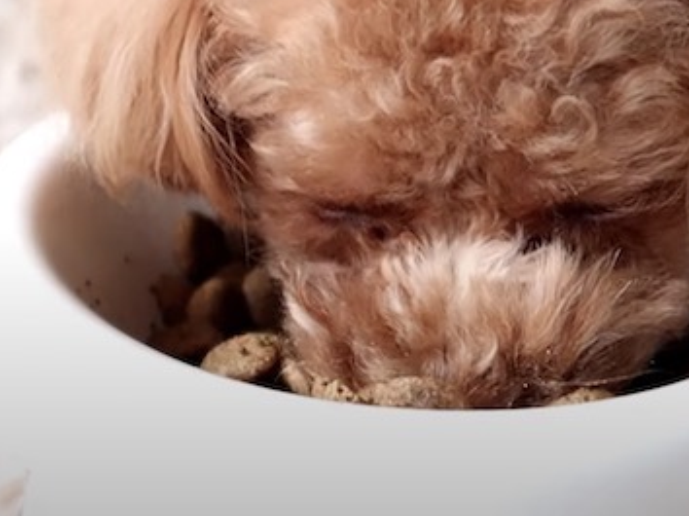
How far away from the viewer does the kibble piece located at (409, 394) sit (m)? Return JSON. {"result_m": 0.354}
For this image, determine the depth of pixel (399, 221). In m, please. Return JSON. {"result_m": 0.370}
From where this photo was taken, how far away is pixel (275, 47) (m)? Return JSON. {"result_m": 0.372}
